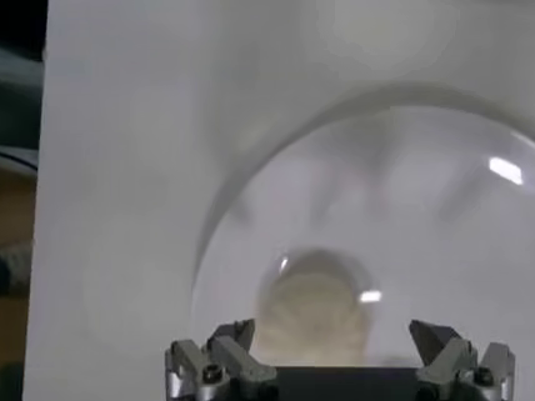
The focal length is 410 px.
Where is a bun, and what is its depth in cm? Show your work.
Pixel: (309, 306)
Edge pixels: (256, 319), (369, 319)
Apparent size = 369 - 256 = 113 px
True size ~ 8.5 cm
Distance from the camera = focal length * true size / apparent size = 410 * 8.5 / 113 = 30.8 cm
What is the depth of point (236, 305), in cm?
30.1
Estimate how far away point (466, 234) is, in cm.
30.8
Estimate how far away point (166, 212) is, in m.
0.30
